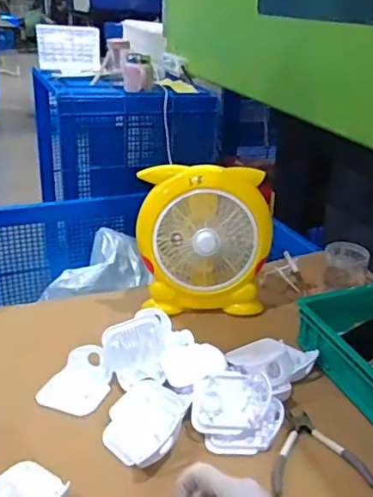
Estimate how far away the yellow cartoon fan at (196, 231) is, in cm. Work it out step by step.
Endpoints: (204, 164), (204, 310)
True size ~ 26.3 cm
Size in the image = 310 - 164 = 146 px
Focal length ~ 530 px
Depth = focal length * true size / size in the image = 530 * 26.3 / 146 = 95.5 cm
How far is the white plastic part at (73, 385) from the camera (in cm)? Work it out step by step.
Endpoints: (100, 346), (49, 408)
True size ~ 11.9 cm
Size in the image = sqrt((100 - 49)**2 + (408 - 346)**2) = 80 px
Depth = focal length * true size / size in the image = 530 * 11.9 / 80 = 78.8 cm
